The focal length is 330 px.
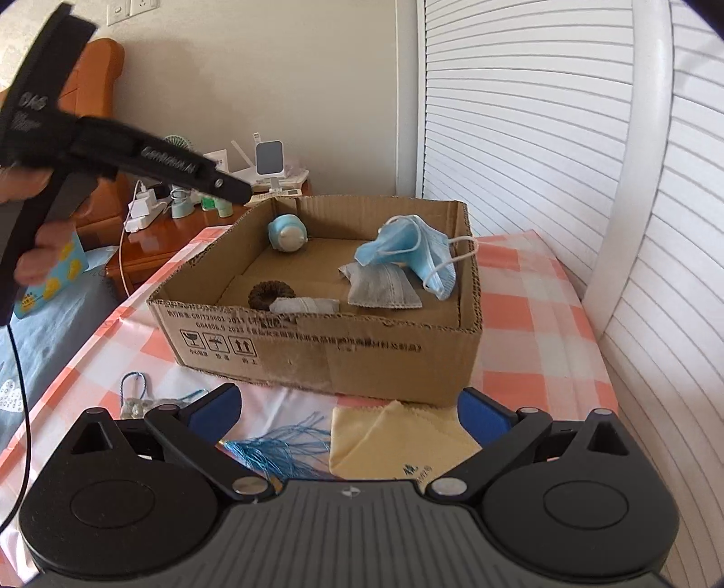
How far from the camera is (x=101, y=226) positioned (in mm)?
694

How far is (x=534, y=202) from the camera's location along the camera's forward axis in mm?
464

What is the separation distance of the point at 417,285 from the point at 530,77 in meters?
0.402

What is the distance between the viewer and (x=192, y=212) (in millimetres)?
769

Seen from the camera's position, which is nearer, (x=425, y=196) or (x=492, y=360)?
(x=492, y=360)

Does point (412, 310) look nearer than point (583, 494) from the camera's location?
No

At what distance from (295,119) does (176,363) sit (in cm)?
82.0

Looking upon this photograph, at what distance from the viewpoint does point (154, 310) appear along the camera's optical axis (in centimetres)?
24.2

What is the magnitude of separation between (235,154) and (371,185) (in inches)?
16.95

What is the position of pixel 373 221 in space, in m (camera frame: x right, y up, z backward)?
(0.030, 0.113, -0.421)

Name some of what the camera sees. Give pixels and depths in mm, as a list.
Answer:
- pink-checked tablecloth (534, 317): 313 mm
- box (317, 353): 228 mm
- grey mask (380, 285): 308 mm
- yellow cloth (394, 443): 213 mm
- blue tassel (281, 443): 225 mm
- blue-corded trinket (134, 409): 218 mm

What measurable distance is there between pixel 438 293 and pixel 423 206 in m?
0.145

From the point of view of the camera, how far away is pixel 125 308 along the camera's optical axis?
14.24 inches

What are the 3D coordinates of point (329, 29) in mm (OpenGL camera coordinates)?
(-60, 781, -694)

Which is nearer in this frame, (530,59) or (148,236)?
(530,59)

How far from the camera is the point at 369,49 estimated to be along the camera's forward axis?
745 mm

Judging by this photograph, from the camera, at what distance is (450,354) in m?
0.202

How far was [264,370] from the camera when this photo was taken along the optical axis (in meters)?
0.255
